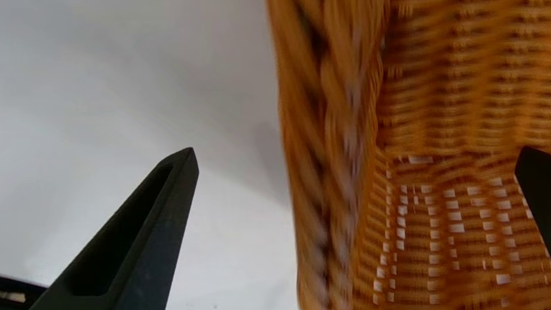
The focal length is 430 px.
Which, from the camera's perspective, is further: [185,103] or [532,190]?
[185,103]

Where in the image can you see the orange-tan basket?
[332,135]

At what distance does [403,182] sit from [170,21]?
0.366ft

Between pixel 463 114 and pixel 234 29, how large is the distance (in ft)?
0.33

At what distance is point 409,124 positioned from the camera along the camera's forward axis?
0.18 metres

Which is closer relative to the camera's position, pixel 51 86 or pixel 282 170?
pixel 51 86

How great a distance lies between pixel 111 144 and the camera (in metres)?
0.19

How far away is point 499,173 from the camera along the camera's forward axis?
180mm

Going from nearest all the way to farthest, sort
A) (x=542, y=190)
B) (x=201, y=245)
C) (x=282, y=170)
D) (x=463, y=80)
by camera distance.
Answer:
(x=542, y=190) < (x=463, y=80) < (x=282, y=170) < (x=201, y=245)

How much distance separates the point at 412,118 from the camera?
0.18 m

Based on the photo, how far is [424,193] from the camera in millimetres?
179

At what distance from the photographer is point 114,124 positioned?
18.3cm

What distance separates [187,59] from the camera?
6.52 inches

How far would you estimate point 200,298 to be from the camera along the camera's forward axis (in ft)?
0.89

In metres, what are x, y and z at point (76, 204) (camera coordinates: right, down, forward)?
(-0.093, 0.024, 0.212)

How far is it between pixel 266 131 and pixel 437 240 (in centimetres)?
8.7

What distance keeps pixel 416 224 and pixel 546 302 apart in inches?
2.36

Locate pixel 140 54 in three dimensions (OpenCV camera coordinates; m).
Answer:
(-0.048, -0.036, 0.164)
